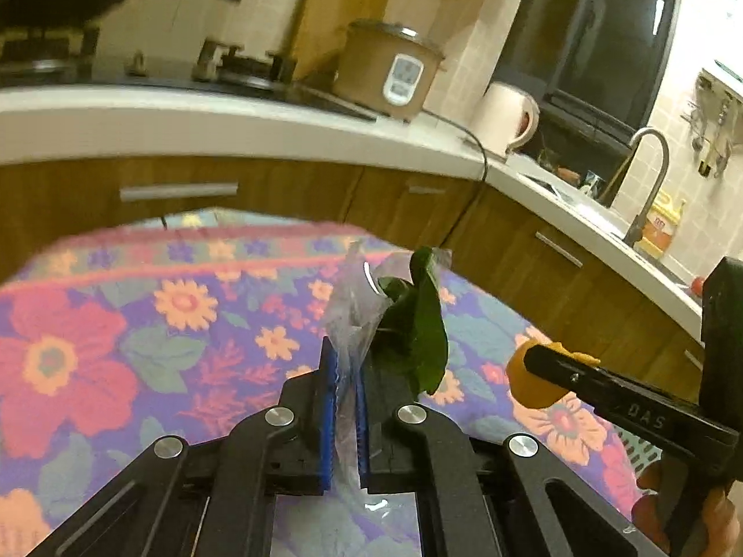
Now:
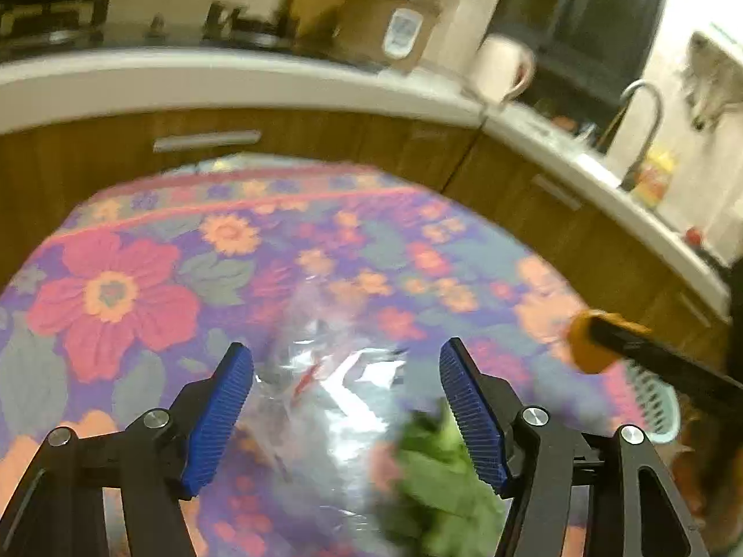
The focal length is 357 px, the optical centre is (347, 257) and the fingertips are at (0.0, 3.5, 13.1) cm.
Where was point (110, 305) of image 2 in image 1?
[47, 375]
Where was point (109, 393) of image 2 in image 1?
[36, 474]
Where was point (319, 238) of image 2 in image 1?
[284, 314]
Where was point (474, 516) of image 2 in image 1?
out of view
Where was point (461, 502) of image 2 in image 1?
out of view
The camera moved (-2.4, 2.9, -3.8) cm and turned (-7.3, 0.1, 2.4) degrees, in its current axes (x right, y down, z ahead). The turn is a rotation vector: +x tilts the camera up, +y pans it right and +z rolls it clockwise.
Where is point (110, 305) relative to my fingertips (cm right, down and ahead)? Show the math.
In image 1: (47, 375)
Lens distortion: too large to triangulate
Estimated depth ~ 19.9 cm
Right of the camera ~ -15.8 cm
Down from the camera ~ 3.2 cm
Offset = (right, down, depth) - fingertips = (-15.8, 3.2, 19.9) - (0.0, 3.5, 13.1) = (-15.8, -0.3, 6.8) cm
Between the fingers? no
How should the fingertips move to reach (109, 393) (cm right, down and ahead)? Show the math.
In image 1: (36, 474)
Lens distortion: too large to triangulate
Estimated depth ~ 15.5 cm
Right of the camera ~ -13.2 cm
Down from the camera ~ 7.5 cm
Offset = (right, down, depth) - fingertips = (-13.2, 7.5, 15.5) - (0.0, 3.5, 13.1) = (-13.2, 4.0, 2.4) cm
Between the fingers? no
